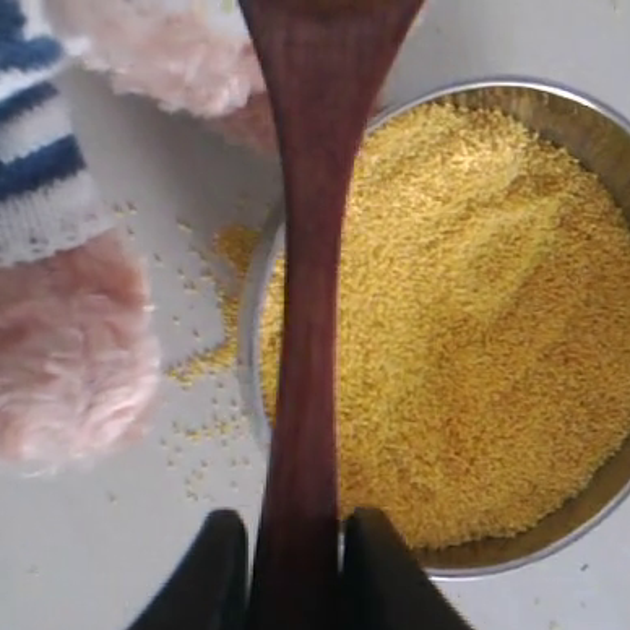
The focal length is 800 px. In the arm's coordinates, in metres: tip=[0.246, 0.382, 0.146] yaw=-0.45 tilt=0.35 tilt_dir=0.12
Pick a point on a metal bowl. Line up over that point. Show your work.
Metal bowl: pixel (611, 146)
Where the gripper would land: (294, 567)
Offset right in the image ≈ 0.123 m
Offset up in the image ≈ 0.074 m
Image right, in the arm's axes = (cos(yaw), sin(yaw)) = (cos(-0.45), sin(-0.45)) = (0.900, -0.435)
Image up, in the arm's axes = (-sin(yaw), cos(yaw)) = (0.435, 0.900)
Move = offset right × image right + offset up × image up = 0.123 × (0.900, -0.435) + 0.074 × (0.435, 0.900) = (0.143, 0.013) m
Target = tip + move = (0.246, 0.382) + (0.143, 0.013) = (0.389, 0.395) m
Length of the move = √(0.143² + 0.013²) = 0.144 m
Already lined up (within 0.02 m)? 0.144 ≥ 0.02, so no
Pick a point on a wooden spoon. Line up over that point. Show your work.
Wooden spoon: pixel (325, 49)
Where the gripper would land: (294, 567)
Offset right in the image ≈ 0.002 m
Offset up in the image ≈ 0.073 m
Image right, in the arm's axes = (cos(yaw), sin(yaw)) = (cos(-0.45), sin(-0.45)) = (0.900, -0.435)
Image up, in the arm's axes = (-sin(yaw), cos(yaw)) = (0.435, 0.900)
Move = offset right × image right + offset up × image up = 0.002 × (0.900, -0.435) + 0.073 × (0.435, 0.900) = (0.034, 0.065) m
Target = tip + move = (0.246, 0.382) + (0.034, 0.065) = (0.280, 0.447) m
Length of the move = √(0.034² + 0.065²) = 0.073 m
Already lined up (within 0.02 m)? 0.073 ≥ 0.02, so no
